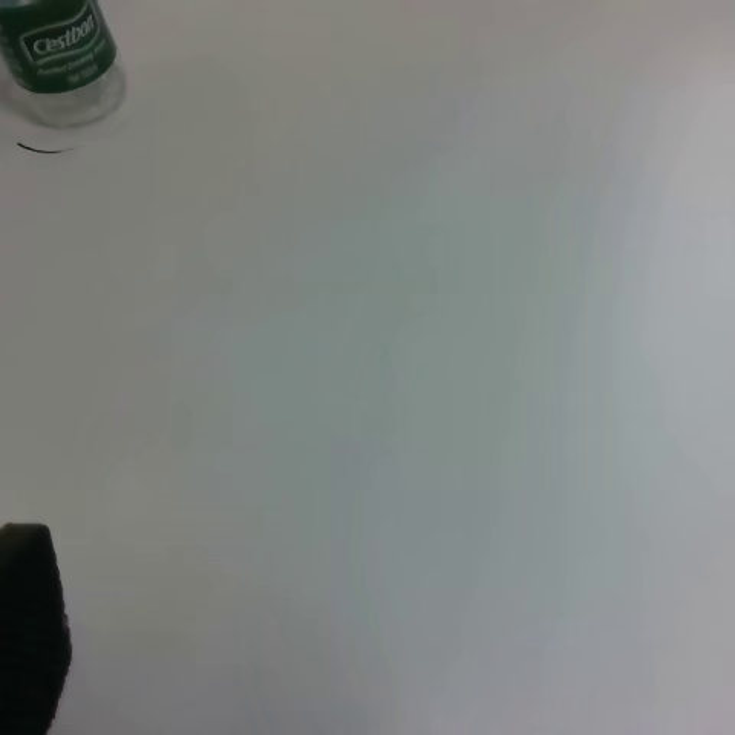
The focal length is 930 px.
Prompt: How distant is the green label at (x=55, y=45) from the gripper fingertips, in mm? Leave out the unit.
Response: 422

